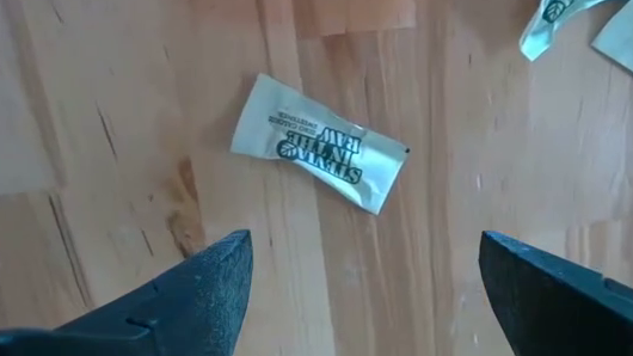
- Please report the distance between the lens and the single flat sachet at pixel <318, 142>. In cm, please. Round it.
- 14 centimeters.
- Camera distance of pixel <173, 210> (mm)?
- 147 millimeters.
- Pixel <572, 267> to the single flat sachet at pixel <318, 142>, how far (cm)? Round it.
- 9 centimeters.
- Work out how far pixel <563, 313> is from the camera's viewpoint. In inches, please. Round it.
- 3 inches.
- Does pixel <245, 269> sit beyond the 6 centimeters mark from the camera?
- Yes.
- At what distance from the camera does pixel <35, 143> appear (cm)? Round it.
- 14 centimeters.
